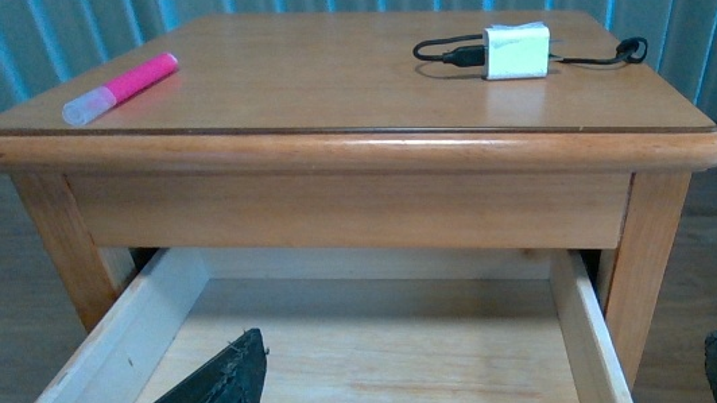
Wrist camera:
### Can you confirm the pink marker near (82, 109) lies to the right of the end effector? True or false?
false

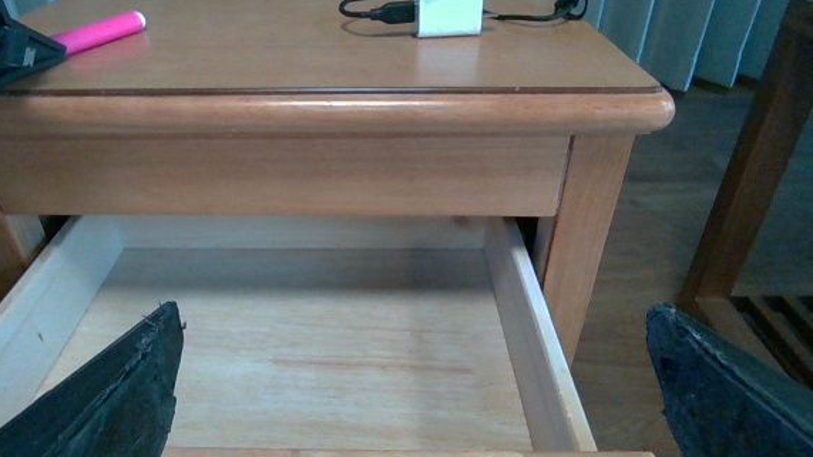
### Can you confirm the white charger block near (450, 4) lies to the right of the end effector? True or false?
true

